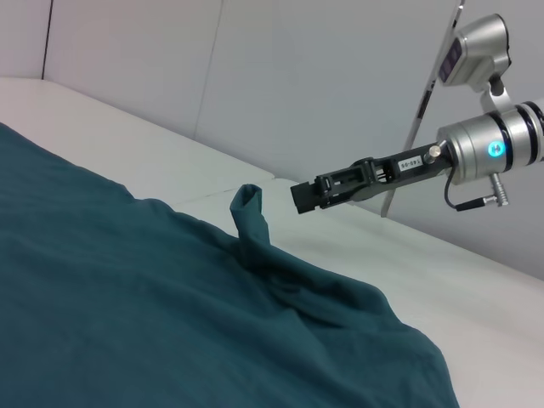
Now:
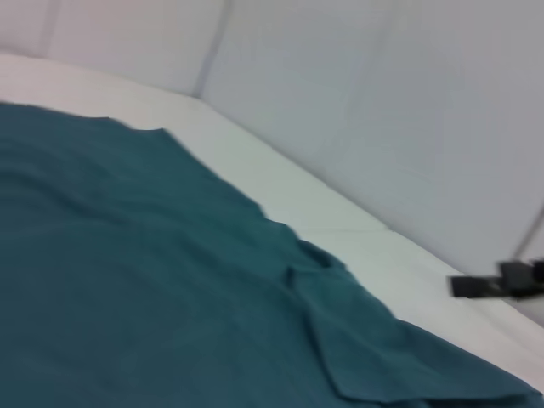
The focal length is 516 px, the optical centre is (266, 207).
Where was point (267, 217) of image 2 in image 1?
[132, 196]
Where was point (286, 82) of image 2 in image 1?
[136, 43]
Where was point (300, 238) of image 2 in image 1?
[174, 211]
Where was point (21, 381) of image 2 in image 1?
out of view
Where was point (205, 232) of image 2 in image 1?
[51, 233]
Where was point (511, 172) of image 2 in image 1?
[378, 92]
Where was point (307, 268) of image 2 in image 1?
[182, 243]
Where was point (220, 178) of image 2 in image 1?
[72, 164]
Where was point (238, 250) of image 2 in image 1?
[96, 244]
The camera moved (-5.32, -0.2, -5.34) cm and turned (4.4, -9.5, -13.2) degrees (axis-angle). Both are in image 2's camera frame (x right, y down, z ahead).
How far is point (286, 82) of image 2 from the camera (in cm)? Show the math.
Same point in image 1: (136, 43)
Lens distortion: small
With the camera's turn undone = (136, 43) rotated by (-4.4, 9.5, 13.2) degrees = (260, 74)
Shift in x = 260 - 286 = -26 px
Pixels from centre = 260 - 266 = -6 px
Depth = (focal length × move right - pixels from centre × move ahead) / shift = (516 × (-5.32) - (-6) × (-5.34)) / (-26) = (-2745.12 - 32.04) / (-26) = -2777.16 / (-26) = 106.8 cm
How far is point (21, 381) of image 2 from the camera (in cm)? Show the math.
Same point in image 1: out of view, so can't triangulate
Depth ≈ 27.8 cm
